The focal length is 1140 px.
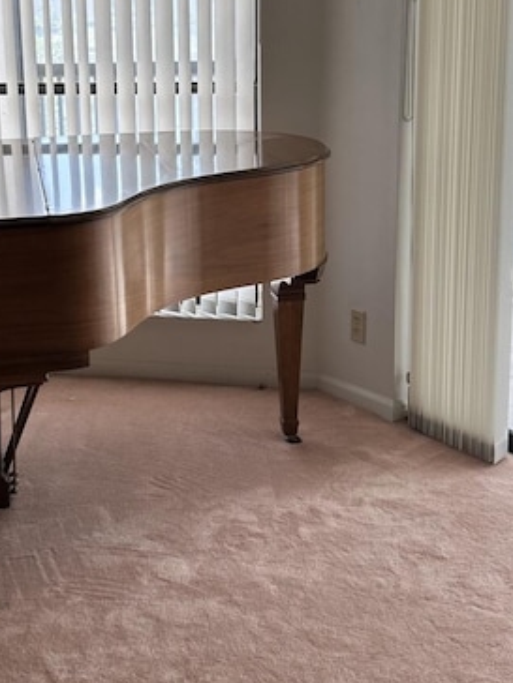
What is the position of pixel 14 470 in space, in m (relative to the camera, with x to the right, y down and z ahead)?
(-0.73, 0.39, 3.41)

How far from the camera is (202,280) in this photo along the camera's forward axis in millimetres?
2964

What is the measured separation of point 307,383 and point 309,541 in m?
1.17

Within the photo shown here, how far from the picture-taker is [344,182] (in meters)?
3.88

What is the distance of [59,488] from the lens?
3382 mm

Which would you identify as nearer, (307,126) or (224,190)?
(224,190)

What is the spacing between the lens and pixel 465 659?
2616 millimetres

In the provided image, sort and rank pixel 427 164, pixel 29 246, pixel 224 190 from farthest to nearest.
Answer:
pixel 427 164 → pixel 224 190 → pixel 29 246

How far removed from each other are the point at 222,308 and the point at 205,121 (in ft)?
2.27

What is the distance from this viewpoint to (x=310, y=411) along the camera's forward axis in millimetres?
3971

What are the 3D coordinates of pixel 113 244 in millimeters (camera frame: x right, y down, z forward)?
(-323, -219, 2547)

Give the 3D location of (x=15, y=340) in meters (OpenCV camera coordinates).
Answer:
(-0.53, 0.00, 2.49)

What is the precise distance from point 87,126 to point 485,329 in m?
1.53

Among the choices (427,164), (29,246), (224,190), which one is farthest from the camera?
(427,164)

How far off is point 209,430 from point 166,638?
3.99 feet

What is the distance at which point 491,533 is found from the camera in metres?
3.16

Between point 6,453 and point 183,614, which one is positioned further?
point 6,453

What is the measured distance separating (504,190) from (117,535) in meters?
1.48

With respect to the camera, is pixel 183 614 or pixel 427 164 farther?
pixel 427 164

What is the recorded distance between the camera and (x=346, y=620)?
275 cm

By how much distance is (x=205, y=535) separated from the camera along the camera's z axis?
123 inches

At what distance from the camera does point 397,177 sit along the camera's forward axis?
3.68 meters

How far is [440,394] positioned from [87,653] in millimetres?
1573
